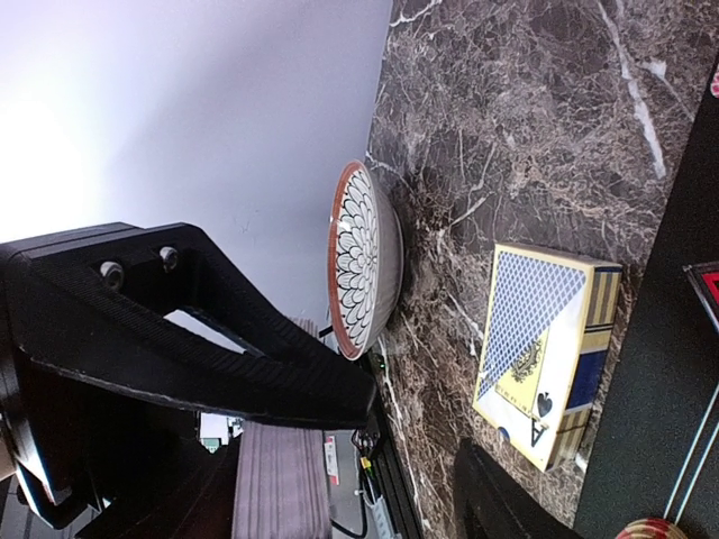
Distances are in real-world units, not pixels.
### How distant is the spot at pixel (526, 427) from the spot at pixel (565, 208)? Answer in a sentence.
The vector from the spot at pixel (565, 208) to the spot at pixel (526, 427) has a length of 0.100 metres.

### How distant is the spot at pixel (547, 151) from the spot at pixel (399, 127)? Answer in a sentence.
The vector from the spot at pixel (399, 127) to the spot at pixel (547, 151) has a length of 0.213 metres.

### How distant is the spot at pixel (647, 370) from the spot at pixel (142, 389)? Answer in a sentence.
The vector from the spot at pixel (142, 389) to the spot at pixel (647, 370) has a length of 0.155 metres.

